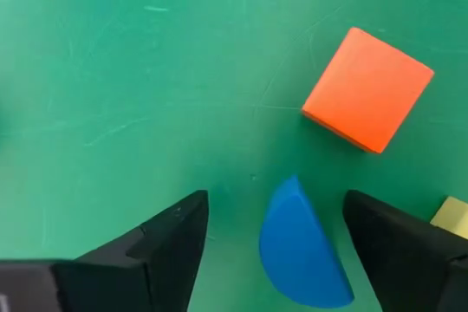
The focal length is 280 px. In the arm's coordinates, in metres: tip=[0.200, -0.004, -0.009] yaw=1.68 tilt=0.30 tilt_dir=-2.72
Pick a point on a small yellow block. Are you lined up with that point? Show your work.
Small yellow block: at (458, 217)
Where the gripper would land: (277, 207)
Gap right in the image ≈ 0.059 m
Gap up in the image ≈ 0.002 m
Image right, in the arm's axes = (cos(yaw), sin(yaw)) = (cos(1.68), sin(1.68)) = (-0.109, 0.994)
Image up, in the arm's axes = (-sin(yaw), cos(yaw)) = (-0.994, -0.109)
Move = gap right · image right + gap up · image up = 0.059 · (-0.109, 0.994) + 0.002 · (-0.994, -0.109) = (-0.008, 0.058) m
New position = tip + move = (0.200, -0.004) + (-0.008, 0.058) = (0.192, 0.054) m
Distance to move = √((-0.008)² + 0.058²) = 0.059 m
Lined up (within 0.02 m)? 0.059 ≥ 0.02, so no
